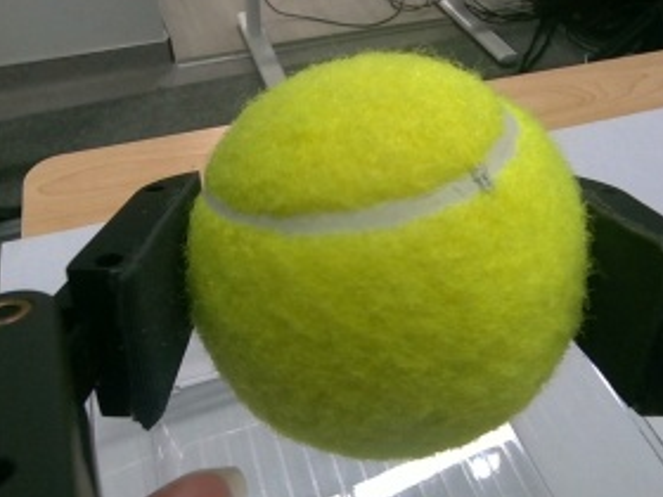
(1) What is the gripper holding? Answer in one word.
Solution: Ball
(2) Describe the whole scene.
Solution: A black two-jaw gripper holds a fuzzy yellow-green tennis ball with a pale seam, above a clear plastic item with ridges on a white surface. A fingertip shows at the bottom edge of the view. Behind, there is a light wood-coloured table edge, and beyond it a grey floor with metal legs and dark cables.
(3) depth of the spot at 640,292
Use a full sentence.
Solution: The spot at 640,292 lies at roughly 8.2 centimeters from the camera.
(4) Which is further into the scene, the tennis ball near 389,254 or the spot at 413,31? Use a full sentence.
Solution: Comparing the spot at 413,31 and the tennis ball near 389,254, the more distant object is the spot at 413,31.
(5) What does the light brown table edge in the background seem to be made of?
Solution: Wood or wood-look laminate
(6) What's the distance between the tennis ball near 389,254 and the spot at 602,294? Use a full sentence.
Solution: distance from the tennis ball near 389,254 to the spot at 602,294 is roughly 4.8 centimeters
(7) Does the spot at 640,261 appear closer to the camera than the spot at 557,491 in this picture?
Solution: Yes
